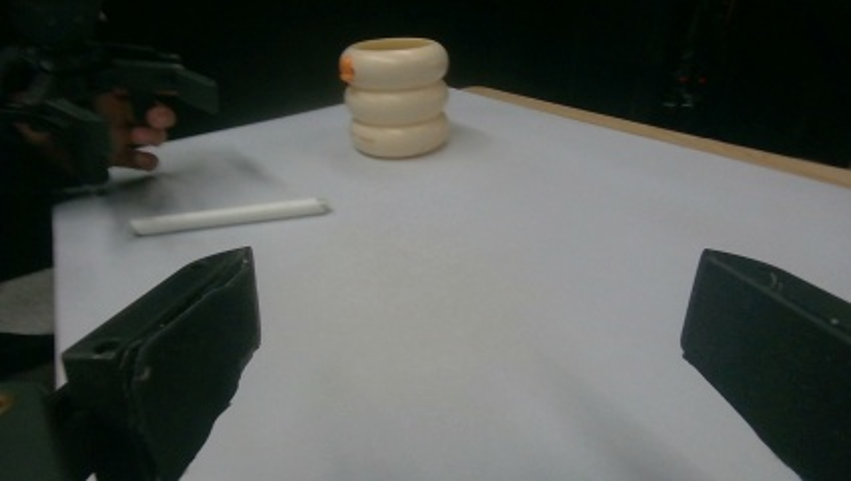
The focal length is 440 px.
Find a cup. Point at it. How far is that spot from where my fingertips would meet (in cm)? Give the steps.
Where the fingertips would meet: pixel (459, 265), depth ≈ 11.2 cm
Cup: pixel (394, 69), depth ≈ 38.1 cm
Forward = object depth − fingertip depth = 38.1 − 11.2 = 26.9 cm
Right of the fingertips ≈ -3.5 cm
Down from the fingertips ≈ -15.6 cm
Distance = √(forward² + right² + down²) = √(26.9² + (-3.5)² + (-15.6)²) = 31.3 cm
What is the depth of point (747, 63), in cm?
157.1
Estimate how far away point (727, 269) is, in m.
0.08
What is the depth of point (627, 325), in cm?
22.3
